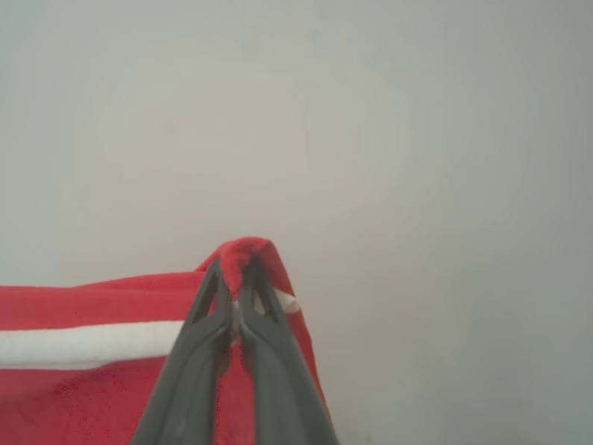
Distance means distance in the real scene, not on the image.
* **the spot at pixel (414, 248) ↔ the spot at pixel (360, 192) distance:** 83 mm
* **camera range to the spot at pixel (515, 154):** 386 mm
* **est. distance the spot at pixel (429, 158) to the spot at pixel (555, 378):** 284 mm
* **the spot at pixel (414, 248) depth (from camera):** 408 mm
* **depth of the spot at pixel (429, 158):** 400 mm
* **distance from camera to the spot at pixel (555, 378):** 418 mm
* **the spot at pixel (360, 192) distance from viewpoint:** 411 mm
